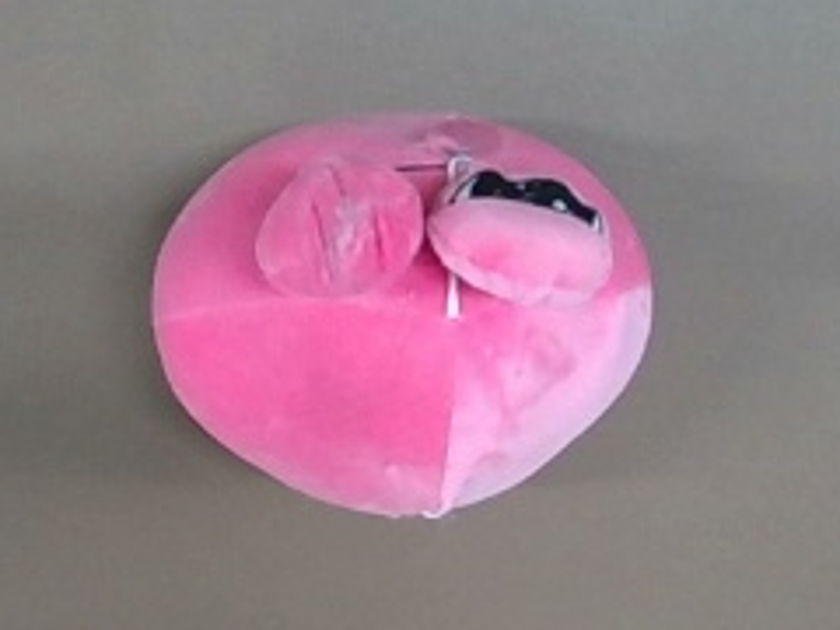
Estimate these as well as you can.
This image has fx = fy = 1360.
Operator: What's the hot-pink toy's width? (in centimeters) Format: JSON
Robot: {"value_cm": 19.6}
Operator: What's the distance from my viewpoint to the hot-pink toy? (in centimeters) Format: JSON
Robot: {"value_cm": 49.0}
